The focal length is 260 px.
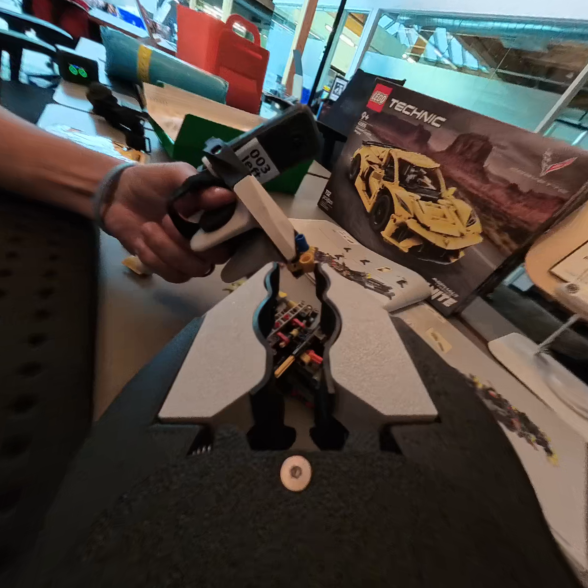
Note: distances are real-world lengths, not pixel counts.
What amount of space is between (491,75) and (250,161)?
5.156 metres

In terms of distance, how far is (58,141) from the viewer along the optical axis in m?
0.235

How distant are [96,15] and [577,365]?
4.276 metres

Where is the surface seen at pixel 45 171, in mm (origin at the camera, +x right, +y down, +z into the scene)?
(-214, -106, 232)

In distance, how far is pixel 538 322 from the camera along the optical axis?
2478 mm

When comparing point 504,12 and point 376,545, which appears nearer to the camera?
point 376,545

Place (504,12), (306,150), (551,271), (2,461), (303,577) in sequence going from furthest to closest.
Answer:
(504,12), (551,271), (306,150), (2,461), (303,577)

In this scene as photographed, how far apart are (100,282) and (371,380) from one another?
26.2cm

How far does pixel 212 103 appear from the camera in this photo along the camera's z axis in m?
0.590

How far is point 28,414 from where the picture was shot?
0.454 ft

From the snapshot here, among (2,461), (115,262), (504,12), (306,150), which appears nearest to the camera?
(2,461)

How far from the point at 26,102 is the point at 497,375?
1623mm

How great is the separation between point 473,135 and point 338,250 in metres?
0.259

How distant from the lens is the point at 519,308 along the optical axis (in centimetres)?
262.2

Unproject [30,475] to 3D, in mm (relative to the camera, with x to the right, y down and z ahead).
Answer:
(-119, 82, 122)

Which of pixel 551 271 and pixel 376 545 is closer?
pixel 376 545

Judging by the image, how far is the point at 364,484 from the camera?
0.048m

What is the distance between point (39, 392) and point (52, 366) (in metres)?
0.016

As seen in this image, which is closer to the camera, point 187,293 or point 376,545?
point 376,545

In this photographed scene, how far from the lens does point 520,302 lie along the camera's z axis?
9.167 ft

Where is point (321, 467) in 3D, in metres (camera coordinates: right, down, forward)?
(0.005, 0.033, 0.051)

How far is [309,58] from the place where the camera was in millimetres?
4610

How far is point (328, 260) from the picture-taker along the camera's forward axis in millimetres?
428
